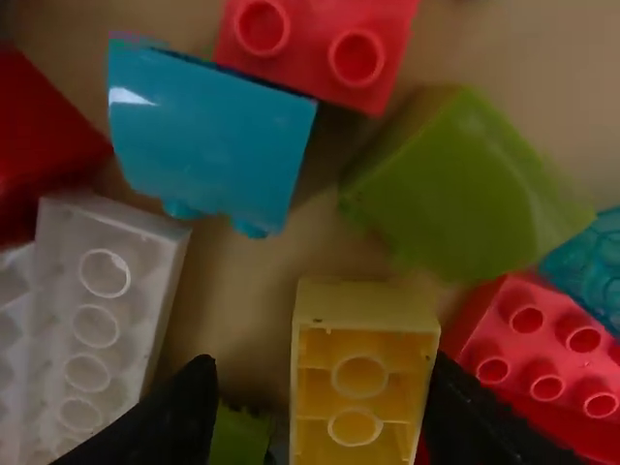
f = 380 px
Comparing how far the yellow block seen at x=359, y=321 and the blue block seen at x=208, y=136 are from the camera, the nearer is the blue block.
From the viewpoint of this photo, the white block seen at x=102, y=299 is 9 centimetres away.
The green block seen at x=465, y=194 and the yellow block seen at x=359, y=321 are 4 centimetres apart.
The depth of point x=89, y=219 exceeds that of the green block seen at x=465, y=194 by 2 centimetres.
